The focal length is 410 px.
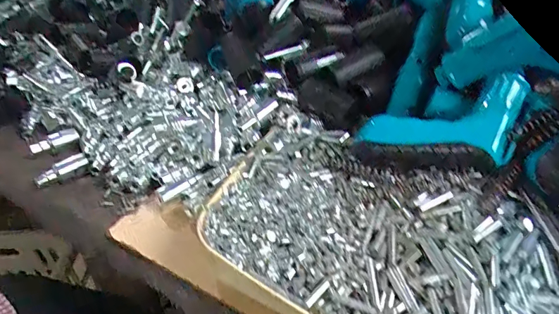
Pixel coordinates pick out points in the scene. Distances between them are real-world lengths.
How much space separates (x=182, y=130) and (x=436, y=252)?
291 mm

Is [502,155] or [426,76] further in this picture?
[426,76]

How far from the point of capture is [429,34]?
1.396 feet

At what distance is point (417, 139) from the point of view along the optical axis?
0.332 meters

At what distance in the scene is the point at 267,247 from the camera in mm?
298

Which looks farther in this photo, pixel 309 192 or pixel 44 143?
pixel 44 143

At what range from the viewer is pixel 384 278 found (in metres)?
0.268

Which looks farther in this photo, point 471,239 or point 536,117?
point 536,117

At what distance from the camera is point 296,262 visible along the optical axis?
11.13 inches

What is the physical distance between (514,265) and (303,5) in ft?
1.334

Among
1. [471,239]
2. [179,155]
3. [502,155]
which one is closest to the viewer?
[471,239]

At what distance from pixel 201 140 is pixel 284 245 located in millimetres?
182

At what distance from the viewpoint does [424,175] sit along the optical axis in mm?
320

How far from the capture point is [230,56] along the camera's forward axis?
0.545 meters

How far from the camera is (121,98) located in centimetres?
58.3

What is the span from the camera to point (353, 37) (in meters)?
0.488

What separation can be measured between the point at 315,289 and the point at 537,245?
14.7 centimetres

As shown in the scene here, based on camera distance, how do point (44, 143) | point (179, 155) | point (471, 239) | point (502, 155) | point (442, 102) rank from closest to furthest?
point (471, 239) < point (502, 155) < point (442, 102) < point (179, 155) < point (44, 143)

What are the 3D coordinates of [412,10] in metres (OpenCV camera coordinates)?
(0.147, -0.162, 0.455)

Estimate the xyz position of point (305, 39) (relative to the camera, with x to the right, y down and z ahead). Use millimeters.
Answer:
(33, -150, 525)

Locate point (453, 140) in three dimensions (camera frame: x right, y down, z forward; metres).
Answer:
(0.139, -0.013, 0.329)

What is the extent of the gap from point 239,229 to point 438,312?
0.146 m

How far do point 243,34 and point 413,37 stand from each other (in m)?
0.217
